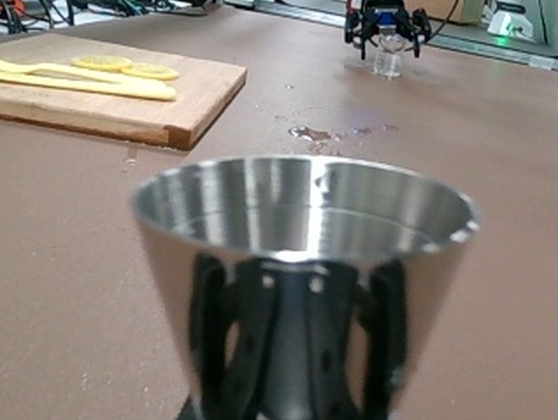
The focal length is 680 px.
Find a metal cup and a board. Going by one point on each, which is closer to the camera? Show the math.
Metal cup: at (304, 269), depth ≈ 8.1 cm
Board: at (207, 85), depth ≈ 66.9 cm
Depths: 8.1 < 66.9
Closer: metal cup
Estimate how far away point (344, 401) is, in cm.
8.9
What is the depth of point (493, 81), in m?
1.296
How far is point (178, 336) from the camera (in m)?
0.095
